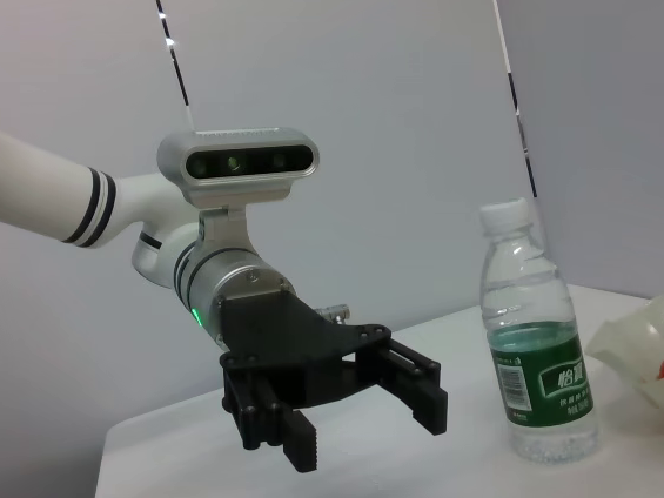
**Question:** How distant is the surface at x=309, y=464 from the surface at x=512, y=62 in millimetres? Roughly is fine. Digits only.
**Answer:** 751

**Question:** the camera and the surface at x=309, y=464 more than 100 mm apart?
**Answer:** Yes.

**Question:** whats closer to the camera the surface at x=396, y=181 or the surface at x=265, y=486
**Answer:** surface at x=265, y=486

